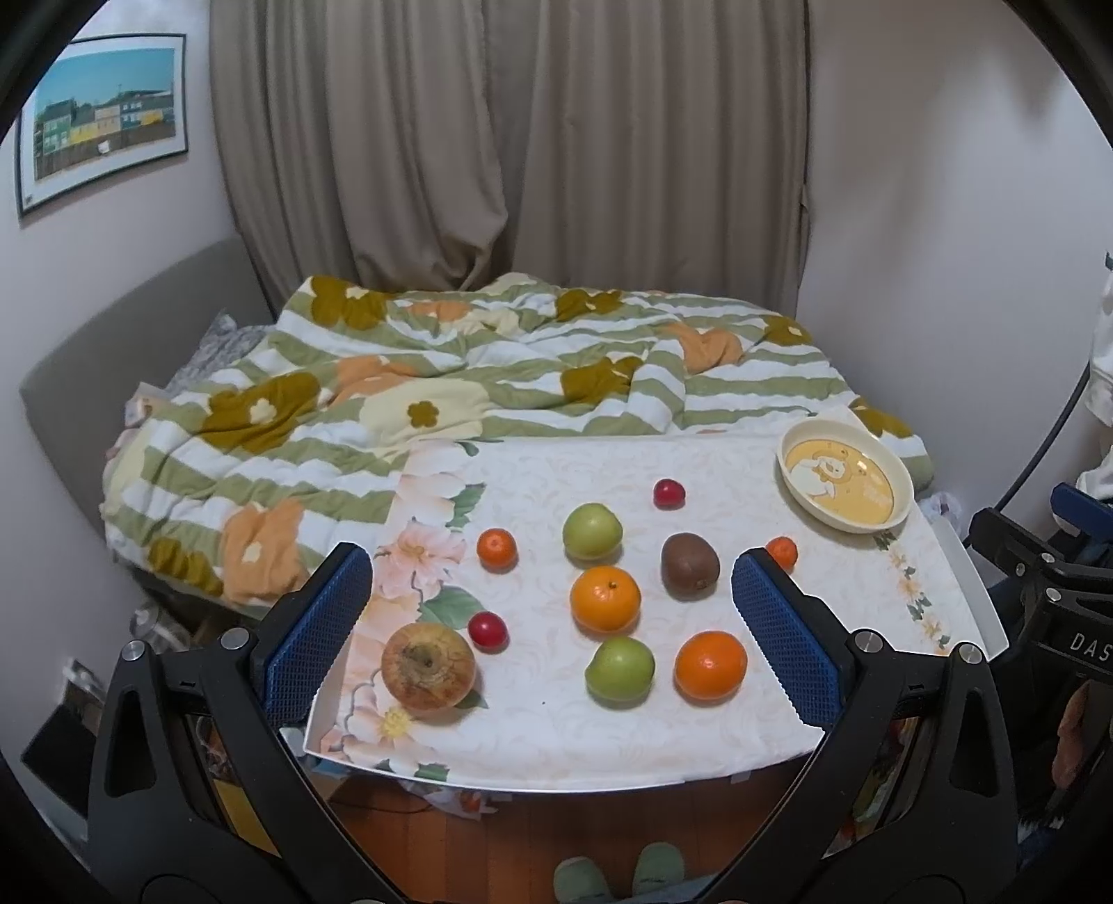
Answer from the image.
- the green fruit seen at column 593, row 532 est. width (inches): 2.1
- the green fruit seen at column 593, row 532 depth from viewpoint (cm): 37.3
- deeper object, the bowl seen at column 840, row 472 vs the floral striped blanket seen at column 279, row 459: floral striped blanket
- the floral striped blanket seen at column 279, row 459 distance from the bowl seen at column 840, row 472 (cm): 100.8
